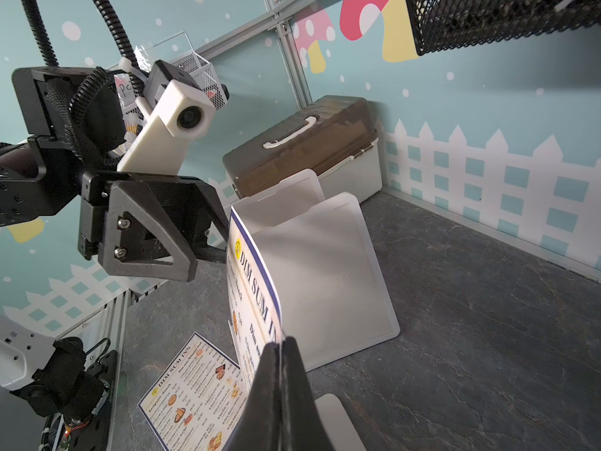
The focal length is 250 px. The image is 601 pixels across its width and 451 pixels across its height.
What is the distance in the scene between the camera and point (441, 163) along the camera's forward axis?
0.518 metres

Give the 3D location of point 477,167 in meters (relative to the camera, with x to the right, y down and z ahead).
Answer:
(0.303, -0.094, 0.462)

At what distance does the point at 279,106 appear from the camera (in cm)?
74.7

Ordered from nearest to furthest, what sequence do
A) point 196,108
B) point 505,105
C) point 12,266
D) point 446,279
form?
point 196,108, point 505,105, point 446,279, point 12,266

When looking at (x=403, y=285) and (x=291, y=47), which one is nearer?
(x=403, y=285)

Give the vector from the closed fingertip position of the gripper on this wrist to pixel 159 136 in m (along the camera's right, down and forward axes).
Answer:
(-0.102, -0.113, 0.089)

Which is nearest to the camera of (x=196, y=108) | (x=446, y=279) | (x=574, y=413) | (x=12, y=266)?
(x=196, y=108)

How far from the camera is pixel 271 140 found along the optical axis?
54.5 cm

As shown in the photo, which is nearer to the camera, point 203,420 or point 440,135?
point 203,420

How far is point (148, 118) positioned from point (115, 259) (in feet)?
0.327

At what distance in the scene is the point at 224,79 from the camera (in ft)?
2.121

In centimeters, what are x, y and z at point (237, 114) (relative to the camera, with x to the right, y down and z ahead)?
(-18.0, -29.4, 69.7)

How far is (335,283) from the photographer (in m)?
0.352

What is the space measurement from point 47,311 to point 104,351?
26.0 cm

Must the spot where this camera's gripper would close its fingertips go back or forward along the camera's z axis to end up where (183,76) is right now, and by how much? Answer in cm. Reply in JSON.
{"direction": "forward", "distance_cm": 8.8}

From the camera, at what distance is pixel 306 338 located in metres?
0.376

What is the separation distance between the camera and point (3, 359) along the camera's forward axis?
1.098 ft

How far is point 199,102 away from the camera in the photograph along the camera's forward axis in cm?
17.5

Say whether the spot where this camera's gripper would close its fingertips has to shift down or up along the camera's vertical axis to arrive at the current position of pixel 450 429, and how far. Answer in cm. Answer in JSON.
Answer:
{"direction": "down", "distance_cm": 16.6}

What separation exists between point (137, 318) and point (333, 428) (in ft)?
1.772

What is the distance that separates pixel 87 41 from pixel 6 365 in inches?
22.78

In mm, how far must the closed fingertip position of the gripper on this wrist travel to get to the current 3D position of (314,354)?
321

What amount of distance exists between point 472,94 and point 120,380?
801mm

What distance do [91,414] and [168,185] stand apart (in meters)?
0.512

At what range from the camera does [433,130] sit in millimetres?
495

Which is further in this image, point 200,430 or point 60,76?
point 200,430

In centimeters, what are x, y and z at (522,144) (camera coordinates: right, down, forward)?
(31.5, -10.9, 38.9)
